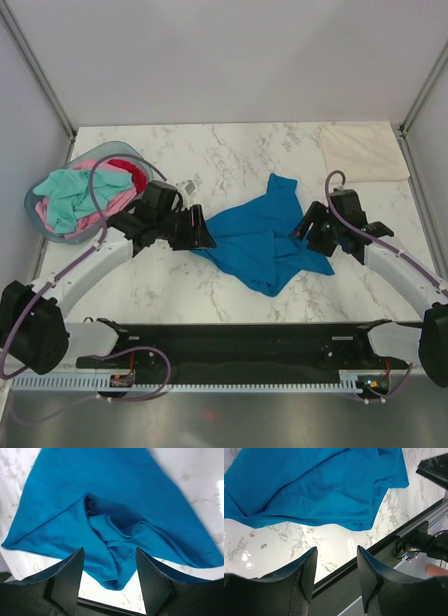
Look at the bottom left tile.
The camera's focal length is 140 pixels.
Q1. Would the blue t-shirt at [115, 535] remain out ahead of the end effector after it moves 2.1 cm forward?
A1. yes

